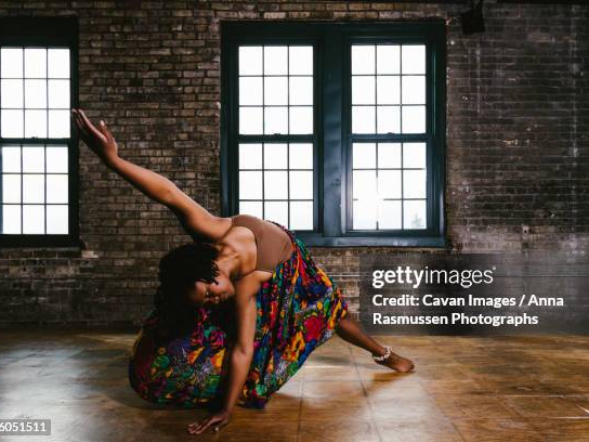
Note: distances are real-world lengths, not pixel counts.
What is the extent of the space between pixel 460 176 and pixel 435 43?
141 cm

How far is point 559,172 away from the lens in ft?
19.2

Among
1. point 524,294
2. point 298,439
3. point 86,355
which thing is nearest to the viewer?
point 298,439

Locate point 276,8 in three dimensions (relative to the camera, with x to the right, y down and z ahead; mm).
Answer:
(-182, -2175, 5912)

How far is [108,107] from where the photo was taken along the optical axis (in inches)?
234

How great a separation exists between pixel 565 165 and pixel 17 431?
211 inches

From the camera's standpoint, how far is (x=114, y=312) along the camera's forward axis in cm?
588

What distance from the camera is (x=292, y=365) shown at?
318 centimetres

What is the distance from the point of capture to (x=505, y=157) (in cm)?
587

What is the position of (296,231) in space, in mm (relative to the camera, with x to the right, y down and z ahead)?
(17, 109, 6109)

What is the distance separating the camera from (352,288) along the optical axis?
5.86 meters

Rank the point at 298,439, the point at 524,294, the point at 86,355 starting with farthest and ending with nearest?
the point at 524,294
the point at 86,355
the point at 298,439

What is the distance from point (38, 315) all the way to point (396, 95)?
14.2 ft

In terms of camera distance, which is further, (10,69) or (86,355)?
(10,69)

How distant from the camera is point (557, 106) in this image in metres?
5.87

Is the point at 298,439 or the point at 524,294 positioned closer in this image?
the point at 298,439

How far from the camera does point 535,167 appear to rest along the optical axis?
586 cm

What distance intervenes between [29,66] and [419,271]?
15.2ft

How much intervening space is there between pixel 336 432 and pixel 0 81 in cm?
541

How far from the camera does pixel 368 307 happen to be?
5.88 metres

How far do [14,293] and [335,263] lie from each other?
327 centimetres

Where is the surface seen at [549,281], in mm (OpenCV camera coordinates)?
(2565, 605, 5793)

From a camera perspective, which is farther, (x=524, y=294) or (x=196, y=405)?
(x=524, y=294)
